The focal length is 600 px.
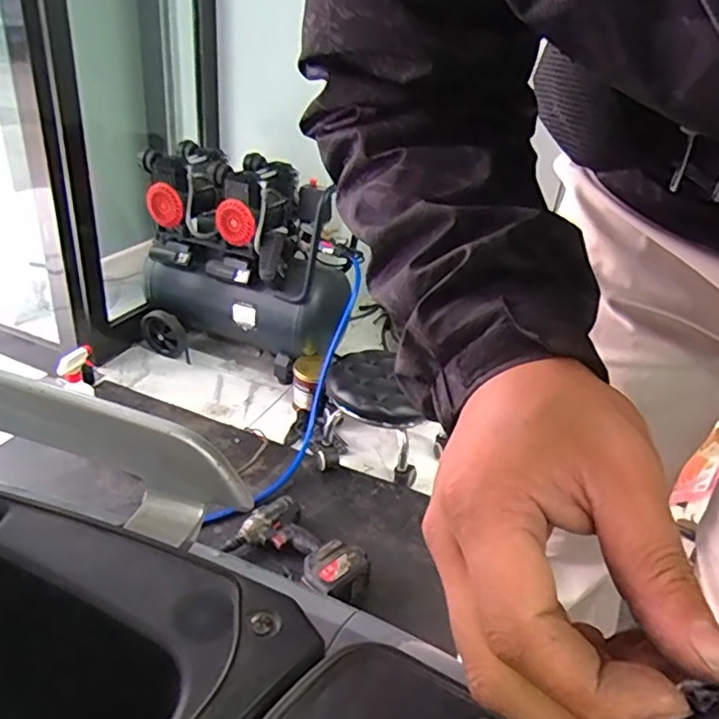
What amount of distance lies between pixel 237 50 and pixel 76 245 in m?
0.790

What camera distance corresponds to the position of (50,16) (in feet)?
4.311

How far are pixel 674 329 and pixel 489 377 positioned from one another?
29.7 cm

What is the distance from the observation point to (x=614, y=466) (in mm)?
201

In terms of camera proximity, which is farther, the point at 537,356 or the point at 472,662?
the point at 537,356

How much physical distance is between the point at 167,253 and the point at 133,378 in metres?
0.343

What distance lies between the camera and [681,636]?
0.565ft

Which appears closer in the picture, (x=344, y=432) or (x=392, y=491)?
(x=392, y=491)

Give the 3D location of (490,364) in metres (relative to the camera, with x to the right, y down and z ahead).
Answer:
(0.053, 0.002, 0.247)

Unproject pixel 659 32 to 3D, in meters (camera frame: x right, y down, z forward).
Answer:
(0.109, -0.118, 0.222)

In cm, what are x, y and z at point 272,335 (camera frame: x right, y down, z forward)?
(-22.7, -6.2, 157.1)

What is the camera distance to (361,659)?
0.238m

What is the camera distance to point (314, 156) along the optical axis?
1.996 m

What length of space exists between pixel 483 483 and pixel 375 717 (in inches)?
4.03

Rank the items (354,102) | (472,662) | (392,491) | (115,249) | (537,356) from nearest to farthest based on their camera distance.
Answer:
(472,662) → (537,356) → (354,102) → (392,491) → (115,249)

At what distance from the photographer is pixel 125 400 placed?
1.466 meters

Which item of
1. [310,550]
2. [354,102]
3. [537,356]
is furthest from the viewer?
[310,550]

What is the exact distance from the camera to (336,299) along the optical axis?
1663 millimetres

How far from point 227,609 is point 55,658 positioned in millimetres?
82

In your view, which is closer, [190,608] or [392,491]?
[190,608]

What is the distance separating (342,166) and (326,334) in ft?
4.028

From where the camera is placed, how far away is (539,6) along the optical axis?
9.58 inches

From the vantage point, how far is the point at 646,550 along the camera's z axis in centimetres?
18.8
